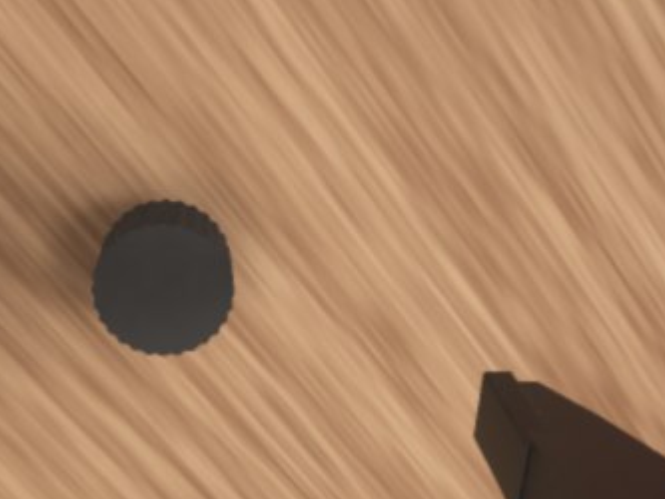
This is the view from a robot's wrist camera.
How far from the camera would you say point (338, 180) is?
=> 20.5 cm
Could you estimate how far the cap near (164, 278) is from the camera?
=> 18.5 cm
Depth to point (514, 160), please.
=> 21.1 cm
At what distance from the camera does point (20, 56) appear?
=> 18.3 cm
Give me the range from the camera to point (310, 66).
=> 19.5 cm
For the log: distance between point (344, 26) and the cap near (164, 278)?
=> 7.1 cm
I'd like the distance from the camera to point (344, 26).
=> 19.3 cm
i need the depth for point (660, 58)
=> 20.8 cm
